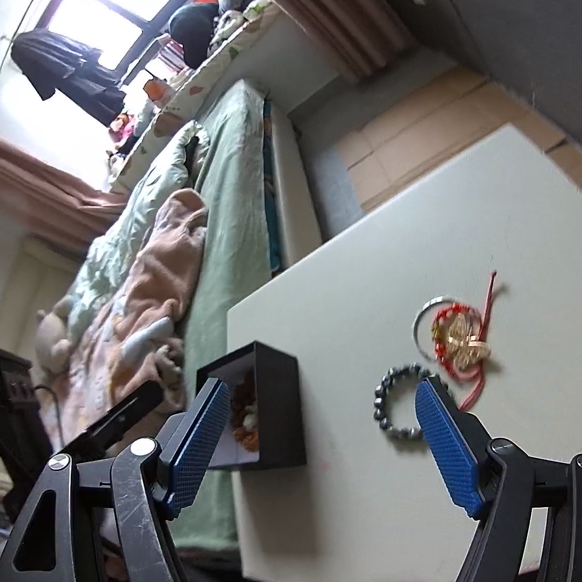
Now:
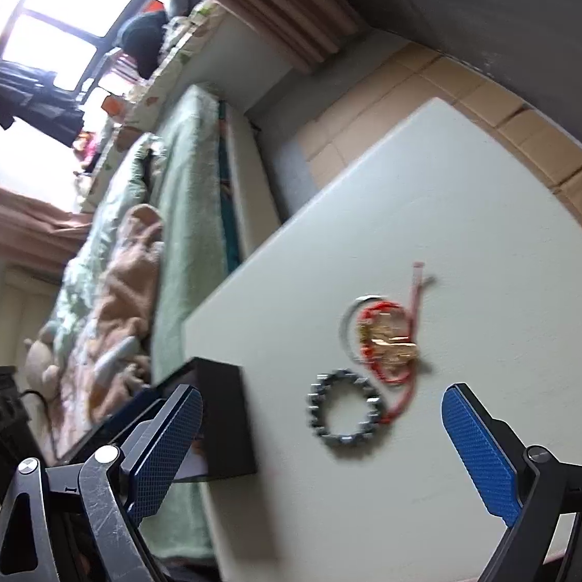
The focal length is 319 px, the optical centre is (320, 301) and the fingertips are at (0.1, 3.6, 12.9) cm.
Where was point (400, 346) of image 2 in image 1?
[471, 346]
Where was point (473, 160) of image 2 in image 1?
[542, 187]
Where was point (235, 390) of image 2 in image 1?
[292, 379]
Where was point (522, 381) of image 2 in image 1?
[578, 385]
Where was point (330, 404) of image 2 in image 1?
[397, 397]
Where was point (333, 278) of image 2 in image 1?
[406, 278]
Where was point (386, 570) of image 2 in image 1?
[436, 563]
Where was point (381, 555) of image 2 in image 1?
[433, 548]
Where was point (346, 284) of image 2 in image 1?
[417, 285]
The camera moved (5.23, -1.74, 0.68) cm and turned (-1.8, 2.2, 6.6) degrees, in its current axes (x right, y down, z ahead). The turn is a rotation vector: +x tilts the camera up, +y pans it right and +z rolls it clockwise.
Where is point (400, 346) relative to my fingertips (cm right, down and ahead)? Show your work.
Match in image 1: (471, 346)
Lens distortion: too large to triangulate
Depth by eye ≈ 21.4 cm
Right of the camera ≈ 5.5 cm
Down from the camera ≈ 3.2 cm
From the fingertips = (right, down, depth) - fingertips = (5.5, 3.2, 21.4) - (0.1, 3.6, 12.9) = (5.4, -0.4, 8.5) cm
Between the fingers? no
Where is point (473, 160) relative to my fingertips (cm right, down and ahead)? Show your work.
Match in image 1: (542, 187)
Lens distortion: too large to triangulate
Depth by eye ≈ 20.9 cm
Right of the camera ≈ 11.8 cm
Down from the camera ≈ -10.9 cm
From the fingertips = (right, down, depth) - fingertips = (11.8, -10.9, 20.9) - (0.1, 3.6, 12.9) = (11.7, -14.5, 8.0) cm
Between the fingers? no
